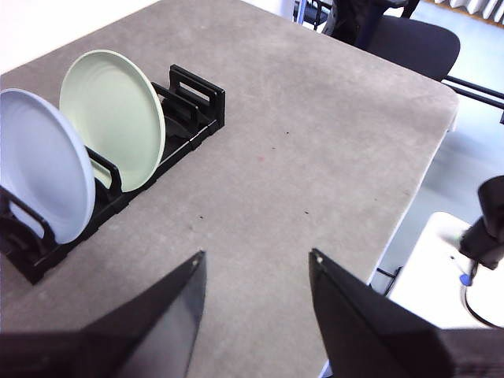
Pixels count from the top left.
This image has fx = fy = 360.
Euclidean distance, fingertips → the rack at (34, 252) in cm? Number only.
=> 44.4
